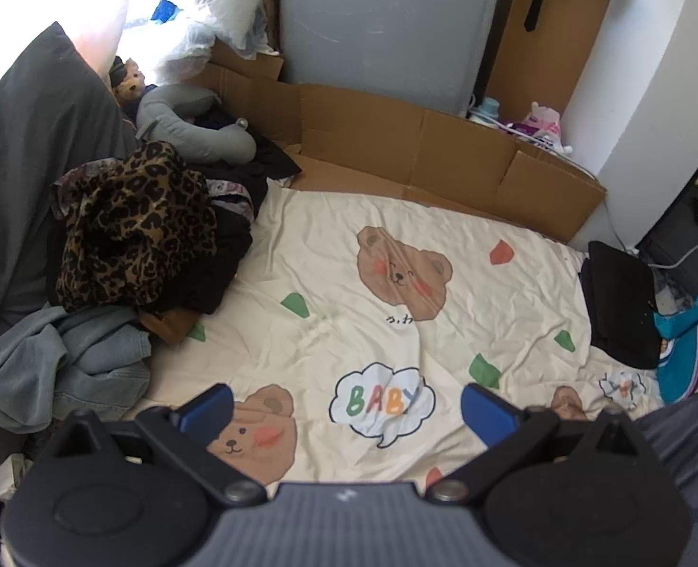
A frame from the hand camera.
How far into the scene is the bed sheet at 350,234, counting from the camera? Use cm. Roughly 74.2 cm from the viewpoint.
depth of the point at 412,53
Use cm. Maybe 63.6 cm.
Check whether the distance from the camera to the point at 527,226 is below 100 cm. yep
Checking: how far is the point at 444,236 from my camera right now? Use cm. I'd say 77.0 cm.
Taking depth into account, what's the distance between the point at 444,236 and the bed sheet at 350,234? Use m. That's roughly 0.212 m.
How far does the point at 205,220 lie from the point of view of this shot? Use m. Depth: 0.562 m.
